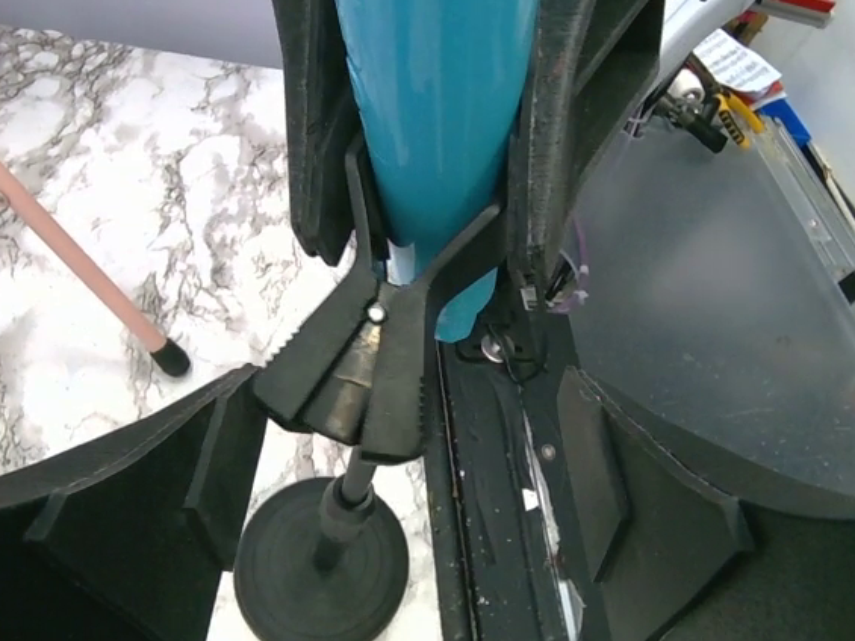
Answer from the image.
(1) Along the gripper's forward direction, how far do the fingertips have left to the rose-gold tripod leg at pixel (170, 356)? Measure in centimetres.
Solution: 15.9 centimeters
(2) is the rose-gold tripod leg at pixel (170, 356) left of the jaws
Solution: yes
